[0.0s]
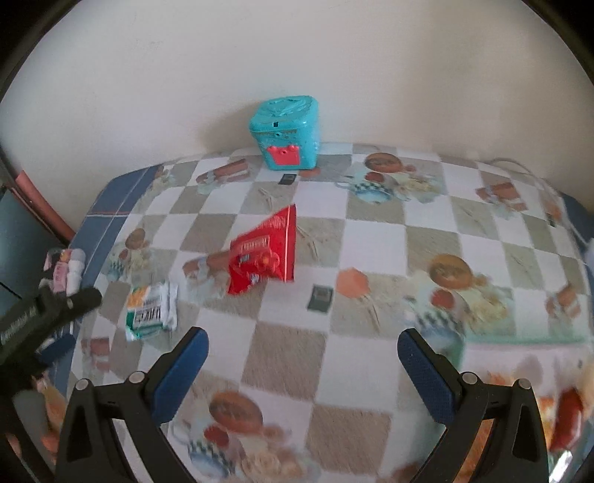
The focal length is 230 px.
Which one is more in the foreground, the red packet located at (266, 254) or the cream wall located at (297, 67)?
red packet
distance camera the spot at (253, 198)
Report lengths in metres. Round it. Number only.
0.29
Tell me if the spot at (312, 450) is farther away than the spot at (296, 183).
No.
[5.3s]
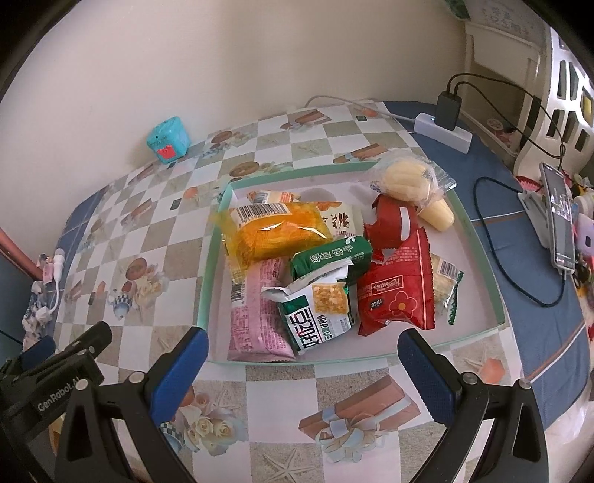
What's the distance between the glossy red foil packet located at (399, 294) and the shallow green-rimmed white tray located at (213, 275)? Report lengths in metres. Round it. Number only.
0.20
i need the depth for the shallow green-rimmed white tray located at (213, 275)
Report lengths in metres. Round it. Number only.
0.26
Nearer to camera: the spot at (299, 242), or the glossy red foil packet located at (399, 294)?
glossy red foil packet located at (399, 294)
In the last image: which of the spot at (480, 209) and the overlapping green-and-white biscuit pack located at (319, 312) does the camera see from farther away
spot at (480, 209)
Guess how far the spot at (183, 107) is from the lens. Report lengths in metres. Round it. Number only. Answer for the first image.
0.29
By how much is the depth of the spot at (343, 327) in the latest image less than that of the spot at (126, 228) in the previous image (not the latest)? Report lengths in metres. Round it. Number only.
0.14
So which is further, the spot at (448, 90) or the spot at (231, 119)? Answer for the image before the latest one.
spot at (231, 119)
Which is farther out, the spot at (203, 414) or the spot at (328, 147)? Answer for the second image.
spot at (328, 147)
